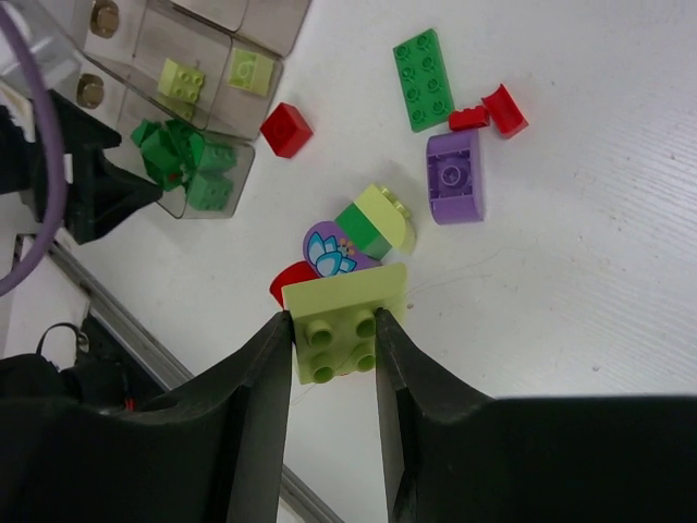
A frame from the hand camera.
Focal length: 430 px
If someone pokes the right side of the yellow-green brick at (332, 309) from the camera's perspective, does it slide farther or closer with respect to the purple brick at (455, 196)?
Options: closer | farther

farther

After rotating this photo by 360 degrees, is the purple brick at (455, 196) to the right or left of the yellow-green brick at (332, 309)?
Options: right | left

right

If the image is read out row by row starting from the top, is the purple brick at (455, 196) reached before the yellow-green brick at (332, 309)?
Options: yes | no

yes

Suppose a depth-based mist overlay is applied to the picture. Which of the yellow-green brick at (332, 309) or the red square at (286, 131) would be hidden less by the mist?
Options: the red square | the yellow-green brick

the yellow-green brick

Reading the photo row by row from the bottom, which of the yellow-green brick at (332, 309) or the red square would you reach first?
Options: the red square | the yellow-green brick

the yellow-green brick

